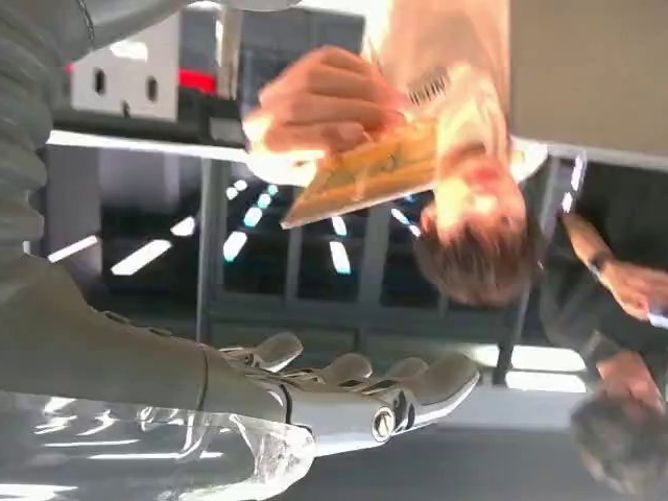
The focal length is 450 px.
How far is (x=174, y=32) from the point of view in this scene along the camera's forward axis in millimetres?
981

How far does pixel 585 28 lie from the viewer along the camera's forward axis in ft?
0.885

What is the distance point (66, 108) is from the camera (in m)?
0.933

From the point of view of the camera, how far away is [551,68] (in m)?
0.262

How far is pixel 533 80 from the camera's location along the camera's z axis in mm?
260

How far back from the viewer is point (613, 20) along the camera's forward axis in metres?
0.273
